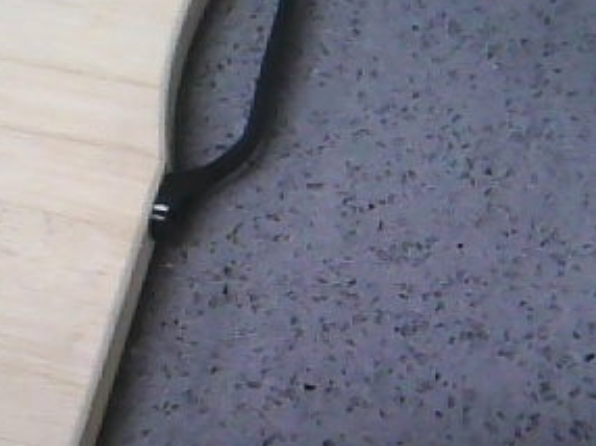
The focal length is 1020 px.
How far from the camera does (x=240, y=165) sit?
0.270 metres

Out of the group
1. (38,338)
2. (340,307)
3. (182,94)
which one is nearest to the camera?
(38,338)

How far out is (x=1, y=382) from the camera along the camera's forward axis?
23.6 cm

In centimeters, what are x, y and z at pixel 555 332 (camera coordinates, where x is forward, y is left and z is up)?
(25.8, -6.5, -2.7)

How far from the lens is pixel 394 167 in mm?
275

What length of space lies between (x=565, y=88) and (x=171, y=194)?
4.48 inches

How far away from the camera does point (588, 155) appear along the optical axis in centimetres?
27.6

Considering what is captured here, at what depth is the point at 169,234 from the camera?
0.268 metres

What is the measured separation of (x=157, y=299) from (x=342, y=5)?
0.334 ft

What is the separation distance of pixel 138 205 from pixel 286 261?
0.041m

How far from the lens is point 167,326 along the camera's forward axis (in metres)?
0.259

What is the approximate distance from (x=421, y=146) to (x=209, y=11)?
75 mm

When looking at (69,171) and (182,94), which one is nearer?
(69,171)

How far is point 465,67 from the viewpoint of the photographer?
0.286 metres

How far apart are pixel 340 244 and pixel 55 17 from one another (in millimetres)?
98

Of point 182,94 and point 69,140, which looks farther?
point 182,94

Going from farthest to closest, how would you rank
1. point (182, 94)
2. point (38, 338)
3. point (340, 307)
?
point (182, 94) > point (340, 307) > point (38, 338)

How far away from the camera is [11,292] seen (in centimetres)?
24.4

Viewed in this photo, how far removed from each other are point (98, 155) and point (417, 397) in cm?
10.0

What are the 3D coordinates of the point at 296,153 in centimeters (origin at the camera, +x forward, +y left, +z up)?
(27.7, 0.0, 1.9)

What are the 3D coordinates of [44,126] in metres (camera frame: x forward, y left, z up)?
(0.261, 0.065, 0.025)

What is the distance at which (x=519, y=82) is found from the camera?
0.933 feet
